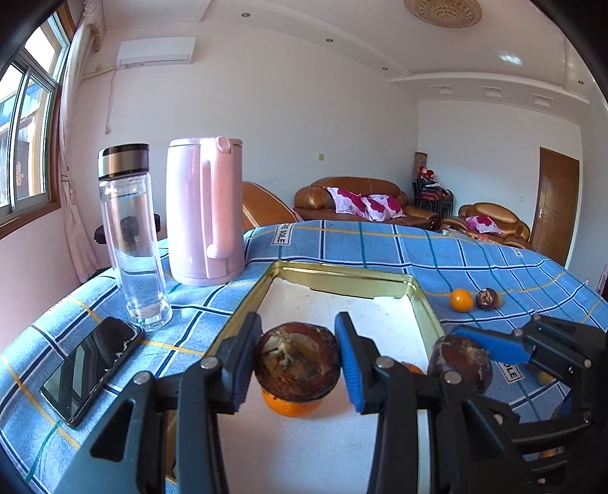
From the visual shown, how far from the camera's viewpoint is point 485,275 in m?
0.376

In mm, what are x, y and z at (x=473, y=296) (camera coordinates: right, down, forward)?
(315, 65, 323)

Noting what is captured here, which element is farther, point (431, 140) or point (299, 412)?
point (431, 140)

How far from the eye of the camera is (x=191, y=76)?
64.06 inches

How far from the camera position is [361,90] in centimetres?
278.5

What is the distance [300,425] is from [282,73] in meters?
3.084

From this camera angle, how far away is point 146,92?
4.777 feet

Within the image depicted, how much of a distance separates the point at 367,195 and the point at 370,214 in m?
0.559

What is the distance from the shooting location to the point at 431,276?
0.376 meters

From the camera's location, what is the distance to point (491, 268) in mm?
388

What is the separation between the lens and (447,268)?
0.398 meters

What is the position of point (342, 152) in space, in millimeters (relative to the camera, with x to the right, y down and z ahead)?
(639, -1506, 2987)

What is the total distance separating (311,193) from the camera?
2.631 m

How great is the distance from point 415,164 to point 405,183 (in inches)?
21.68

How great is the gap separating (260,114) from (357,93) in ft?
5.466

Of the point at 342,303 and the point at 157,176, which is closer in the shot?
the point at 342,303

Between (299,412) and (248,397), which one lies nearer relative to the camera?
(299,412)
